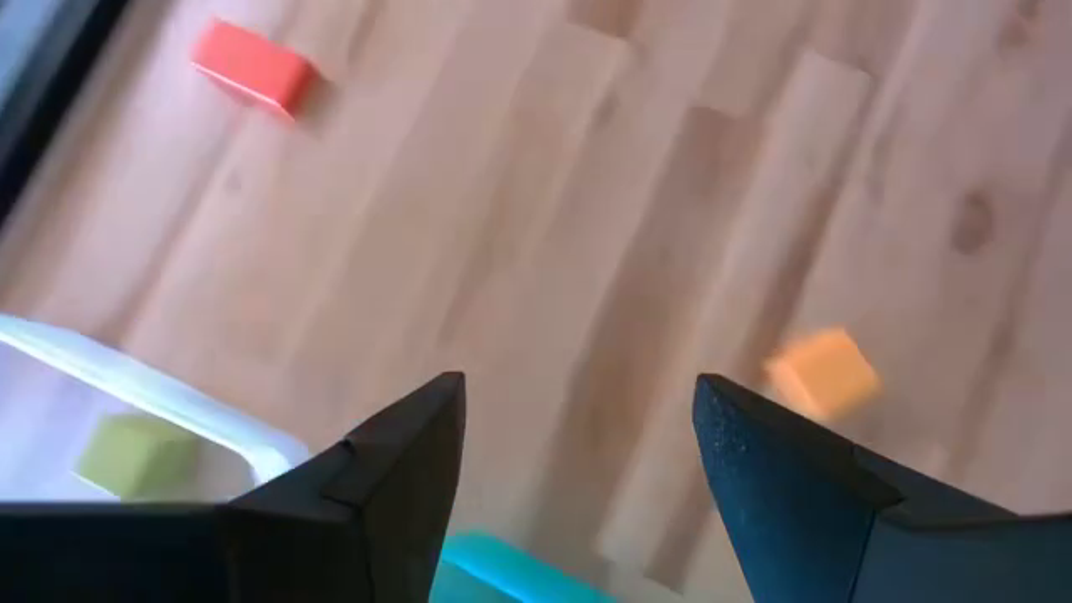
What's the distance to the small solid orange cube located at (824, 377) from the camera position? ~23.5 centimeters
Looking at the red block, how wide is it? ~3.3 centimeters
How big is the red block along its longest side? ~6.5 centimeters
